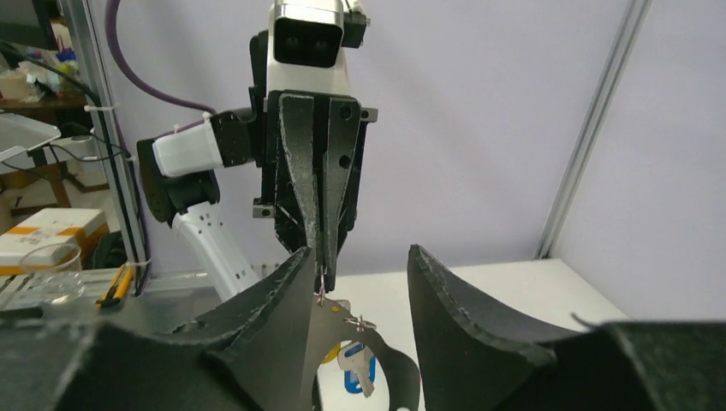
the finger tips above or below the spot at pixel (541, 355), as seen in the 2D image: above
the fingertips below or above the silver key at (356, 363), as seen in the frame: above
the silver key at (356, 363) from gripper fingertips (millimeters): 98
